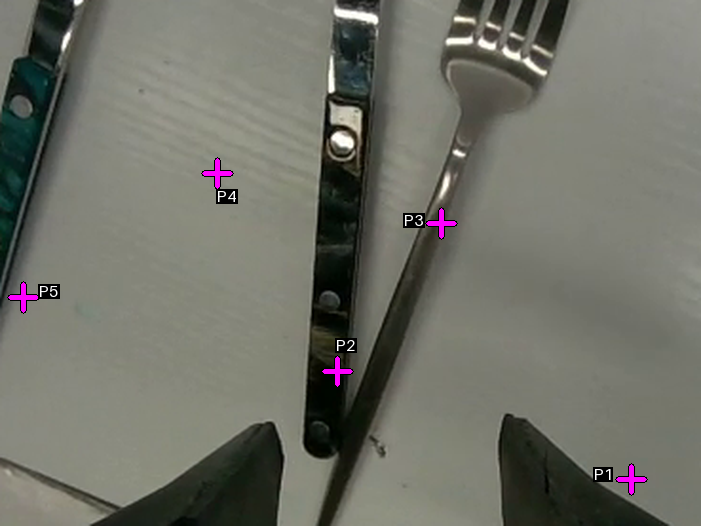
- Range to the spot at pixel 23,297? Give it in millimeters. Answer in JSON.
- {"estimate_mm": 258}
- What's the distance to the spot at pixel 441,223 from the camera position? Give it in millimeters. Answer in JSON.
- {"estimate_mm": 213}
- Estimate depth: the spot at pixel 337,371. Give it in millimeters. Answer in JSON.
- {"estimate_mm": 230}
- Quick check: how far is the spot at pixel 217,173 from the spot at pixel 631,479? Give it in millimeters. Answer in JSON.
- {"estimate_mm": 157}
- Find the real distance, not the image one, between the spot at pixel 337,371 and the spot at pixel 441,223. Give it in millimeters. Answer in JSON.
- {"estimate_mm": 56}
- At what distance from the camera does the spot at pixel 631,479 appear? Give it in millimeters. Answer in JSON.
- {"estimate_mm": 224}
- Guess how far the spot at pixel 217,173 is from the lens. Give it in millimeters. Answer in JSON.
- {"estimate_mm": 226}
